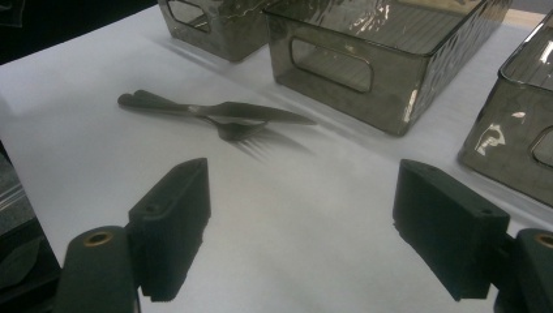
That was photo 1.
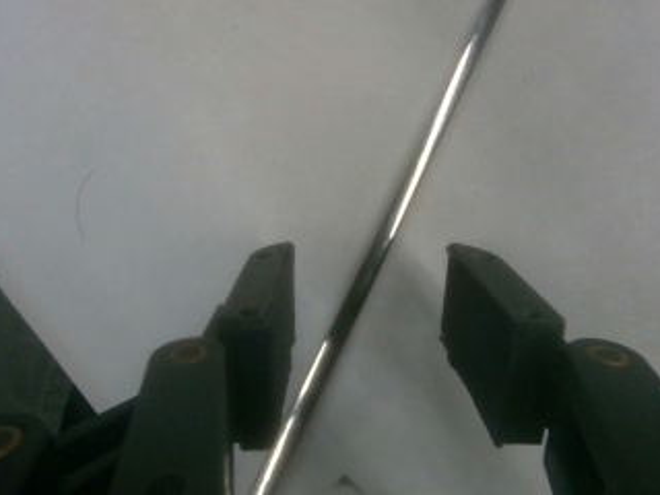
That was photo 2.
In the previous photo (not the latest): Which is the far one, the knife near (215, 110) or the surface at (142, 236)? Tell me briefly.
the knife near (215, 110)
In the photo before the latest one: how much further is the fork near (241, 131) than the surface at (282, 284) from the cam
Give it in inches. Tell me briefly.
3.7 inches.
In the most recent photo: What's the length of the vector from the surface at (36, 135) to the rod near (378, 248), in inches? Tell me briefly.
Best guess: 4.0 inches.
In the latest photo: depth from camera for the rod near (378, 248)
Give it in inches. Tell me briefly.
It's about 4.9 inches away.
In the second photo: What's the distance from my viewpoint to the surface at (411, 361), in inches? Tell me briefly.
It's about 5.0 inches away.
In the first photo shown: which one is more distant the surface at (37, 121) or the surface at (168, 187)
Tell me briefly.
The surface at (37, 121), I'd say.
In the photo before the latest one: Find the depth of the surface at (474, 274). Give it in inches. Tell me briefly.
Somewhere near 2.7 inches.
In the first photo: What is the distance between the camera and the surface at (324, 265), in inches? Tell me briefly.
Somewhere near 6.9 inches.
